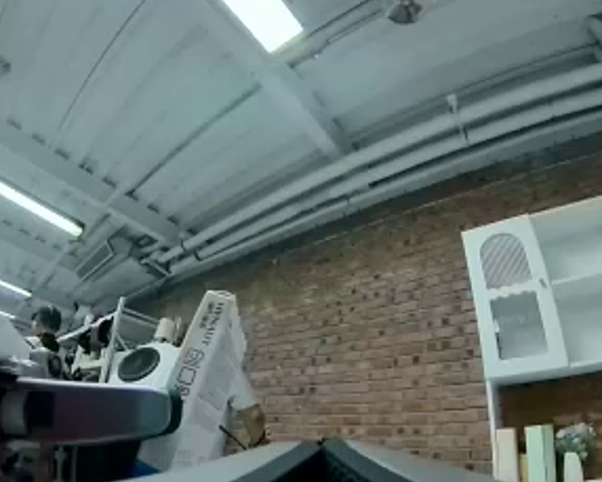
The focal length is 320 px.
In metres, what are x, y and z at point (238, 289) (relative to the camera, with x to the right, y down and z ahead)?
(-0.539, 0.409, 2.708)

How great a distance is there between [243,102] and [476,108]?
4.562 ft

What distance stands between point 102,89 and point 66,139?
0.68 meters

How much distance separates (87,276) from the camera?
3622mm

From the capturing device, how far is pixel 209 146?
7.692ft

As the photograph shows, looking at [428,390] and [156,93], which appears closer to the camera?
[428,390]

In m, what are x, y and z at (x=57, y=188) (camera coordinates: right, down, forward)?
(-2.357, -0.572, 2.754)

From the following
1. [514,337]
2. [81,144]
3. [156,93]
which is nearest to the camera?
[514,337]

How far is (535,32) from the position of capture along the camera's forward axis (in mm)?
1376

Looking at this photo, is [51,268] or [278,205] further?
[51,268]

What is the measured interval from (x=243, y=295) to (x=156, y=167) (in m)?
1.28

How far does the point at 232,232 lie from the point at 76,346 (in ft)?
8.05

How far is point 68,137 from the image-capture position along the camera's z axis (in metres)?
2.27

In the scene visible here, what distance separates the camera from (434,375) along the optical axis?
1.39 metres

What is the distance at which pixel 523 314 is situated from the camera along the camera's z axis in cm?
101.5

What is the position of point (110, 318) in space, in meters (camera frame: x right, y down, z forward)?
(-1.686, 0.637, 2.545)

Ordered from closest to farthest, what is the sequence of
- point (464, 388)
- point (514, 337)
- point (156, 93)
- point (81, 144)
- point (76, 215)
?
1. point (514, 337)
2. point (464, 388)
3. point (156, 93)
4. point (81, 144)
5. point (76, 215)

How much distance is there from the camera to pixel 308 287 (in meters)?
2.21

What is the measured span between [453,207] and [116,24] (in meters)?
2.23

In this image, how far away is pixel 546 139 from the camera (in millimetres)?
1564

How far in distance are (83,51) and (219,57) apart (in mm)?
882

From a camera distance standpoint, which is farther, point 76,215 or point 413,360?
point 76,215

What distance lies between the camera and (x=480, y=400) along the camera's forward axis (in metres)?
1.20
